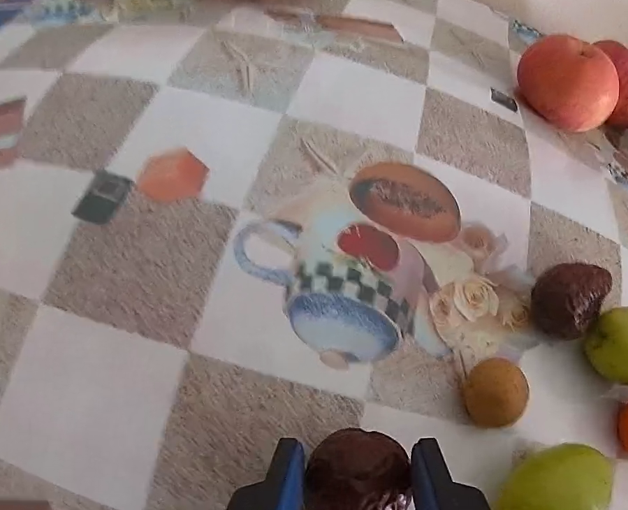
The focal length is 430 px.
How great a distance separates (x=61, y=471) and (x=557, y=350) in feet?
0.701

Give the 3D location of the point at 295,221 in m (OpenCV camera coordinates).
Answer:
(-0.008, -0.014, 0.179)

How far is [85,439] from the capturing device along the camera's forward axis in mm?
125

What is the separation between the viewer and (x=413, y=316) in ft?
0.553

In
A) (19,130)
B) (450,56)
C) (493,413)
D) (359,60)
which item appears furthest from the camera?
(450,56)

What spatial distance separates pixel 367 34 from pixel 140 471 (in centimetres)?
28.0

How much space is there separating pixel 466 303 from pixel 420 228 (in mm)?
39

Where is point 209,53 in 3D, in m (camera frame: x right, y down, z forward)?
(-0.060, -0.118, 0.224)

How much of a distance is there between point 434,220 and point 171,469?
0.496 ft

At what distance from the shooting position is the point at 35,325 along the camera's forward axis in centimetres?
14.1

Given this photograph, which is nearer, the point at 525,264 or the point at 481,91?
the point at 525,264

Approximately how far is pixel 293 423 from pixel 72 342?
0.089 meters

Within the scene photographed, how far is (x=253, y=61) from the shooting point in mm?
224

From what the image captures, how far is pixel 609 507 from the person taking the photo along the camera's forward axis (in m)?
0.140

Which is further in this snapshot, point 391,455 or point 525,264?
point 525,264

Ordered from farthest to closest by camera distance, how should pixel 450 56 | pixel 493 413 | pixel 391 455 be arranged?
pixel 450 56
pixel 493 413
pixel 391 455

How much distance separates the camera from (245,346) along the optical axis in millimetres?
152

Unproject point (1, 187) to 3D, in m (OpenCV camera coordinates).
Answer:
(-0.150, -0.040, 0.166)

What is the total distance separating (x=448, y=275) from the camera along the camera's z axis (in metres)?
0.180

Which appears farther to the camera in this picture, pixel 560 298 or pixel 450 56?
pixel 450 56

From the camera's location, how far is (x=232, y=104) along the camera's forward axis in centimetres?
20.6

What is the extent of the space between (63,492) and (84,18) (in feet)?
0.952

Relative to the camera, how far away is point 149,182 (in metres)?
0.177
